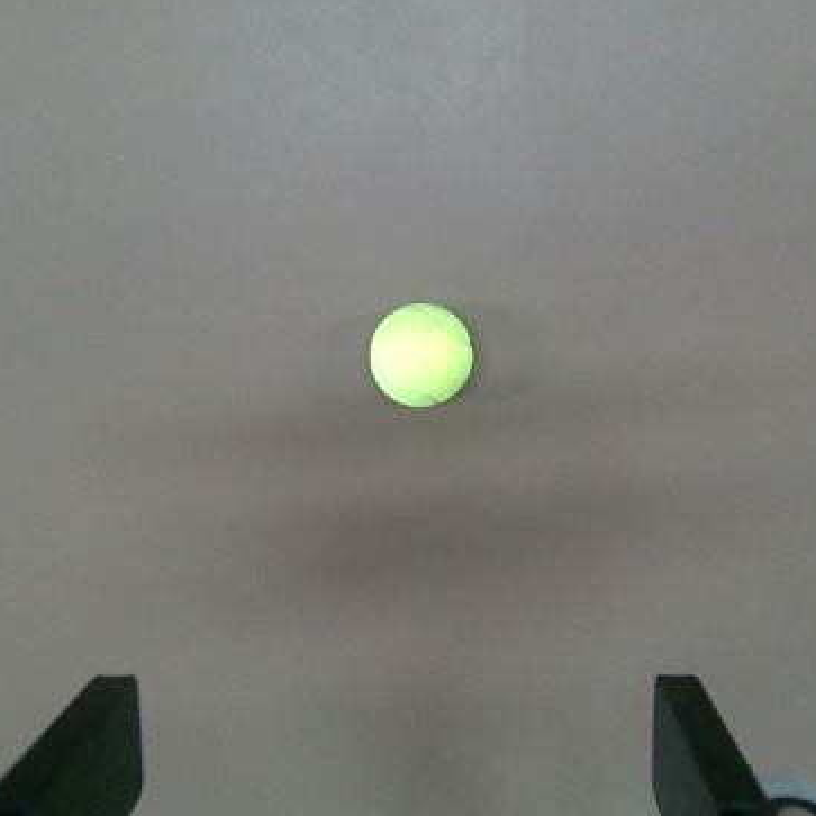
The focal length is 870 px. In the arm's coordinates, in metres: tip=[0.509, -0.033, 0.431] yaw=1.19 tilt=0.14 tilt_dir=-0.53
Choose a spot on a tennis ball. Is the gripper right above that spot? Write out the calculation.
Tennis ball: pixel (419, 356)
Spot straight below the gripper: (450, 319)
Gap right in the image ≈ -0.018 m
Gap up in the image ≈ -0.019 m
Image right, in the arm's axes = (cos(yaw), sin(yaw)) = (cos(1.19), sin(1.19)) = (0.372, 0.928)
Image up, in the arm's axes = (-sin(yaw), cos(yaw)) = (-0.928, 0.372)
Move = gap right × image right + gap up × image up = -0.018 × (0.372, 0.928) + (-0.019) × (-0.928, 0.372) = (0.011, -0.024) m
New position = tip + move = (0.509, -0.033) + (0.011, -0.024) = (0.520, -0.057) m
Distance to move = √(0.011² + (-0.024)²) = 0.026 m
Lined up (within 0.02 m)? 0.026 ≥ 0.02, so no
